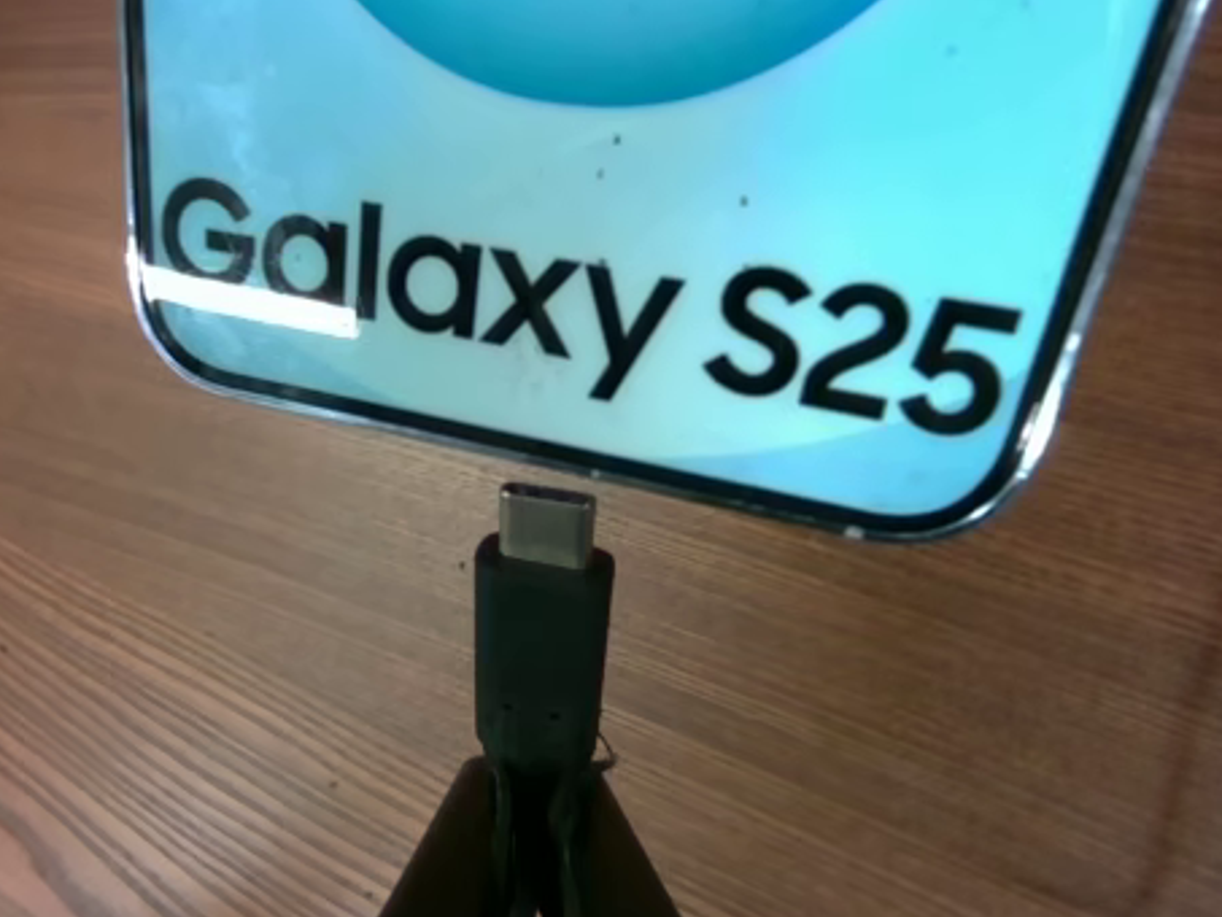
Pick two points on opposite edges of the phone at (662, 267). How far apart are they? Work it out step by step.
True size: about 7.0 cm
Edge pixels: (130, 267), (1110, 267)
Apparent size = 1110 - 130 = 980 px
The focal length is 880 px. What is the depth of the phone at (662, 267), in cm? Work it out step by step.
Depth = focal length * true size / apparent size = 880 * 7.0 / 980 = 6.3 cm
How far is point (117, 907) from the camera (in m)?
0.372
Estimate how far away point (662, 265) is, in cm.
5.9
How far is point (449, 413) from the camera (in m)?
0.068
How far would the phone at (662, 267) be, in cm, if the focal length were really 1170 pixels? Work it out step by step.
Depth = focal length * true size / apparent size = 1170 * 7.0 / 980 = 8.4 cm
